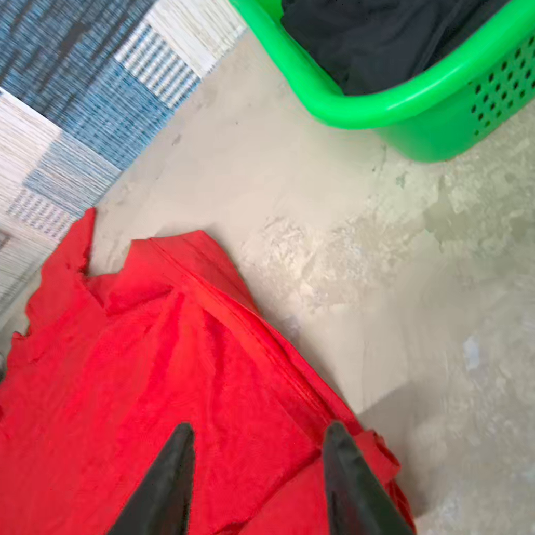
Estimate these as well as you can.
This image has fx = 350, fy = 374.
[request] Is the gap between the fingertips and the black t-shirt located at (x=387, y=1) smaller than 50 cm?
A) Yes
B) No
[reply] A
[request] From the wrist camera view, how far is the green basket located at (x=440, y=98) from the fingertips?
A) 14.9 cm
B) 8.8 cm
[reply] A
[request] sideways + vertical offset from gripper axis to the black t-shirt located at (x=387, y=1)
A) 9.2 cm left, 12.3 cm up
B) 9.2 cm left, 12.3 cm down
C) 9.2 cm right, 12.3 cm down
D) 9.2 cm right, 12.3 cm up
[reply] D
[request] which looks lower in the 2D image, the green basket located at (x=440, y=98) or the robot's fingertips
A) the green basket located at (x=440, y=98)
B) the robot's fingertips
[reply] B
